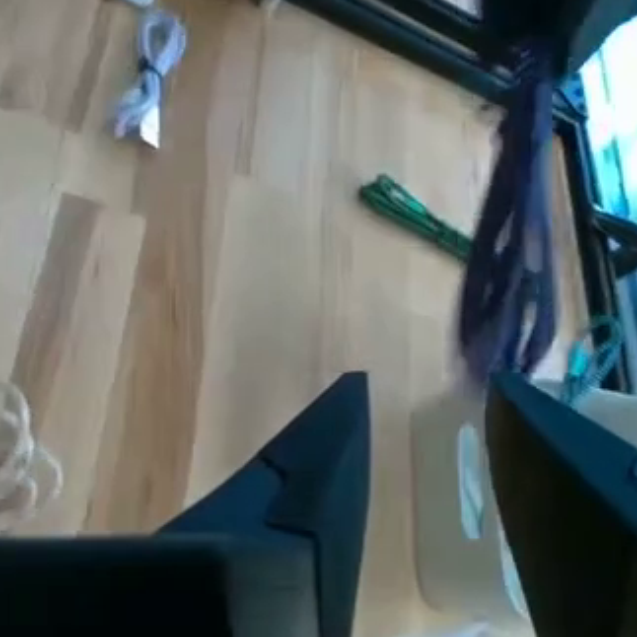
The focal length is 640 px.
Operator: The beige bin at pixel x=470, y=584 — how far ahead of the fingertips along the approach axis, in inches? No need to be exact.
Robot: 6in
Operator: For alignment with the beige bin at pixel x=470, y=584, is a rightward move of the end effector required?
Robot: yes
